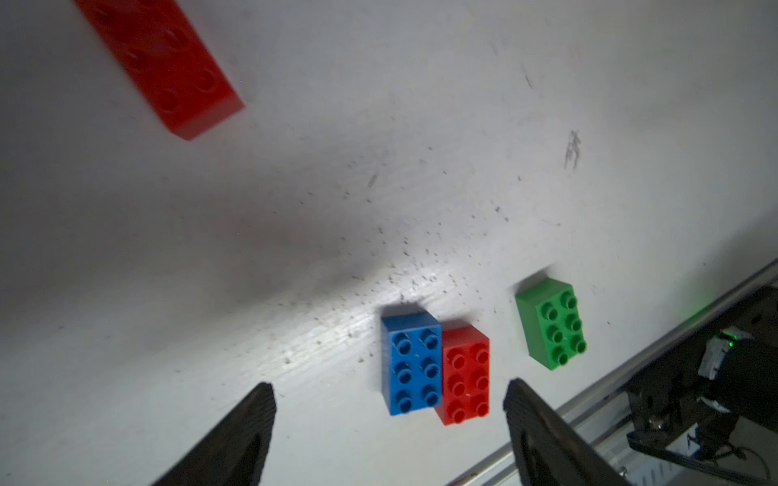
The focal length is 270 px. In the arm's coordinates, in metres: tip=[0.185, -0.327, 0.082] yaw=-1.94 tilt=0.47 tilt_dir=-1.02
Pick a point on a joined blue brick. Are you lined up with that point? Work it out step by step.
Joined blue brick: at (411, 333)
Where the gripper would land: (352, 315)
Error right in the image ≈ 0.030 m
Error up in the image ≈ -0.006 m
Image right, in the arm's axes = (cos(yaw), sin(yaw)) = (cos(-1.94), sin(-1.94)) = (-0.361, -0.933)
Image up, in the arm's axes = (-sin(yaw), cos(yaw)) = (0.933, -0.361)
Move = error right * image right + error up * image up = 0.030 * (-0.361, -0.933) + (-0.006) * (0.933, -0.361) = (-0.016, -0.026) m
Goal = tip + move = (0.185, -0.327) + (-0.016, -0.026) = (0.169, -0.353) m
Length of the move = sqrt((-0.016)^2 + (-0.026)^2) = 0.031 m
Lined up (within 0.02 m)? 0.031 >= 0.02, so no
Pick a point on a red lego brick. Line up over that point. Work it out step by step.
Red lego brick: at (147, 33)
Where the gripper would land: (352, 315)
Error right in the image ≈ -0.084 m
Error up in the image ≈ 0.126 m
Image right, in the arm's axes = (cos(yaw), sin(yaw)) = (cos(-1.94), sin(-1.94)) = (-0.361, -0.933)
Image up, in the arm's axes = (-sin(yaw), cos(yaw)) = (0.933, -0.361)
Move = error right * image right + error up * image up = -0.084 * (-0.361, -0.933) + 0.126 * (0.933, -0.361) = (0.148, 0.033) m
Goal = tip + move = (0.185, -0.327) + (0.148, 0.033) = (0.333, -0.294) m
Length of the move = sqrt(0.148^2 + 0.033^2) = 0.152 m
Lined up before moving (within 0.02 m)? 0.152 >= 0.02, so no
